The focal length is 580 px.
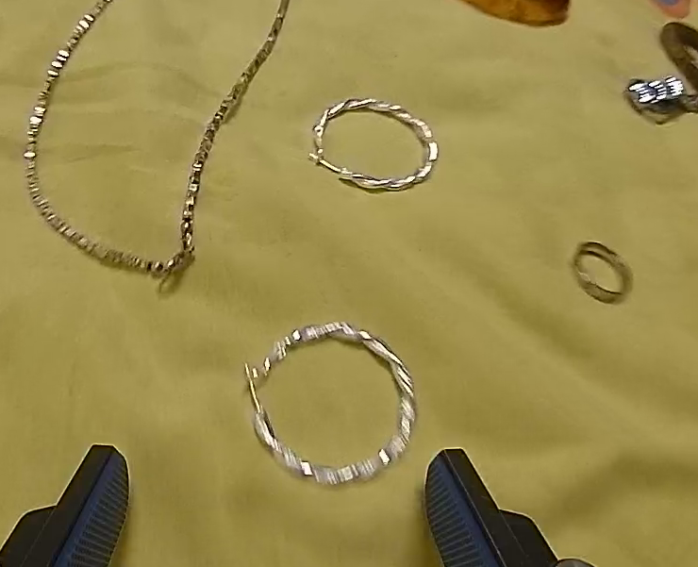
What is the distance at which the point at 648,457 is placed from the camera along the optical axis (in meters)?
0.14

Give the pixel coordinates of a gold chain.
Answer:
(160, 107)

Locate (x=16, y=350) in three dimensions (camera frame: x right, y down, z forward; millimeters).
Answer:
(-82, 16, 126)

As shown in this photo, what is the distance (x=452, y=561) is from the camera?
100 mm

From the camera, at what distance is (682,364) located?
158 millimetres

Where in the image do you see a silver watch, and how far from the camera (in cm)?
[658,97], 22.8 cm

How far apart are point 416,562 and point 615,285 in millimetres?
104

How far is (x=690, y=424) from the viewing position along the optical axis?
0.15 metres

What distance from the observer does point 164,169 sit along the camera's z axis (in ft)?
0.52

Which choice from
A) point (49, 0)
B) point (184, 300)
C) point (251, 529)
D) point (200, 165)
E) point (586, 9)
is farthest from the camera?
point (586, 9)

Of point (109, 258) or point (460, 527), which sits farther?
point (109, 258)

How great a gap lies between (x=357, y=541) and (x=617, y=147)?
17.1 centimetres

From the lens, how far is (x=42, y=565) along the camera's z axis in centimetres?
7.1

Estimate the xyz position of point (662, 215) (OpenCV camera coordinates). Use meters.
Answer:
(0.116, -0.025, 0.191)

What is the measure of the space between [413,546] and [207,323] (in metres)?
0.07

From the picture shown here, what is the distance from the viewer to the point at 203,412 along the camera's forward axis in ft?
0.42

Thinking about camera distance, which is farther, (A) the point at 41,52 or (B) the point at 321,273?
(A) the point at 41,52

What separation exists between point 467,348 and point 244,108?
0.330 ft

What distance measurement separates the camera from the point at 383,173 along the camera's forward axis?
17.4 cm

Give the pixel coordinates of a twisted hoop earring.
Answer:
(332, 401)
